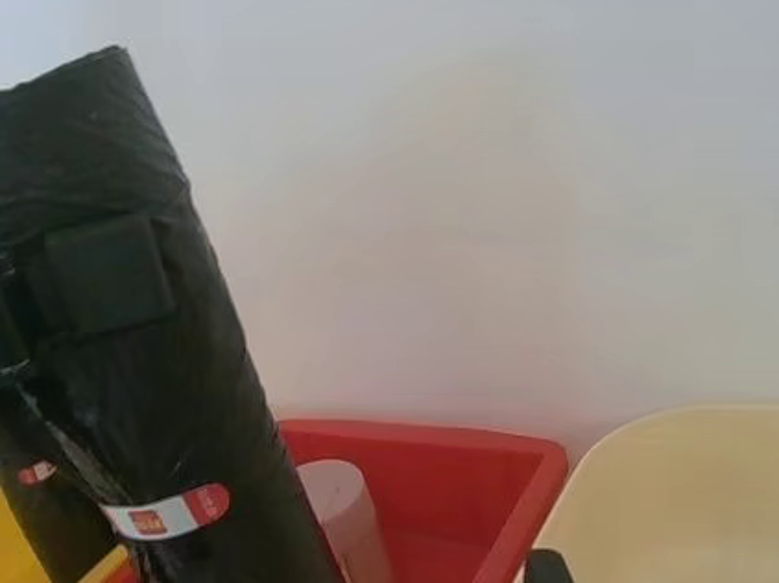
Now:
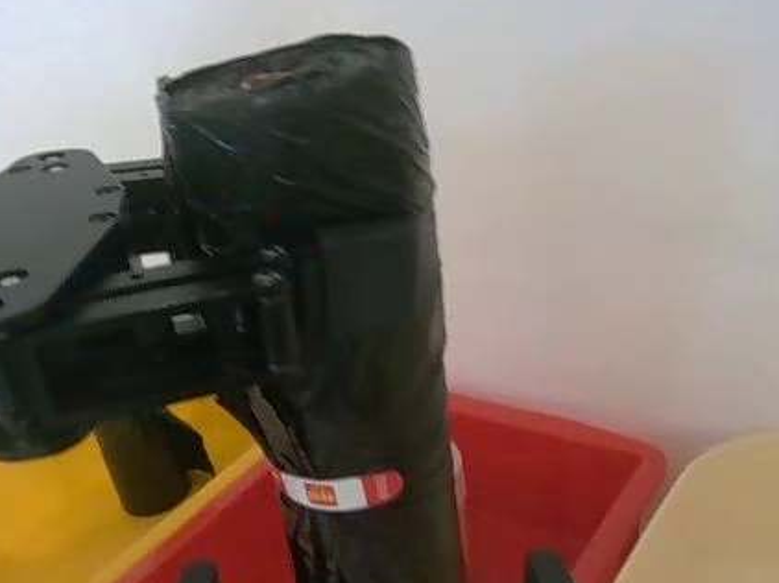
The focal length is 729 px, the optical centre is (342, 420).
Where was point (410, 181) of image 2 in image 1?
[140, 178]
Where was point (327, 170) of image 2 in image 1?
[42, 174]
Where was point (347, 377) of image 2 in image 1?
[124, 383]
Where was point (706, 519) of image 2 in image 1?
[613, 507]
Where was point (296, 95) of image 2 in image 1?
out of view
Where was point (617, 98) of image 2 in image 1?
[452, 111]
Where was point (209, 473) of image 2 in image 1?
hidden
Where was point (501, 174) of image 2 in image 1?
[364, 200]
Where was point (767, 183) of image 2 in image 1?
[603, 170]
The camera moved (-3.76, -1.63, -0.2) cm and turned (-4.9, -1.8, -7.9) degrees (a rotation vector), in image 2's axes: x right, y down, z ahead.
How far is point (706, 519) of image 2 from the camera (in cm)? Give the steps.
In image 1: (613, 507)
Lens distortion: small
With the camera's turn undone = (613, 507) rotated by (4.9, 1.8, 7.9) degrees = (626, 483)
Shift in x = 626 - 706 = -80 px
Pixels from centre = 626 - 342 = 284 px
Depth = (focal length * move right - pixels from centre * move ahead) / shift = (729 * (-3.76) - 284 * (-0.2)) / (-80) = (-2741.04 - (-56.8)) / (-80) = -2684.24 / (-80) = 33.6 cm
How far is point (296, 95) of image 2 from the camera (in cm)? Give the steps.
In image 1: out of view, so can't triangulate
Estimated depth ~ 13.4 cm
